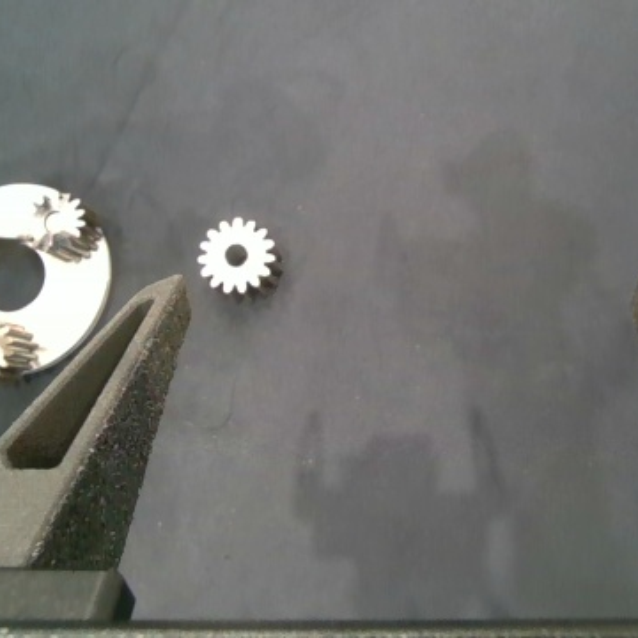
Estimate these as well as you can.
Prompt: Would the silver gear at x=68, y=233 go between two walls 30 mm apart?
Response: no

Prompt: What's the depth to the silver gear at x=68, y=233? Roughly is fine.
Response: Somewhere near 15 in.

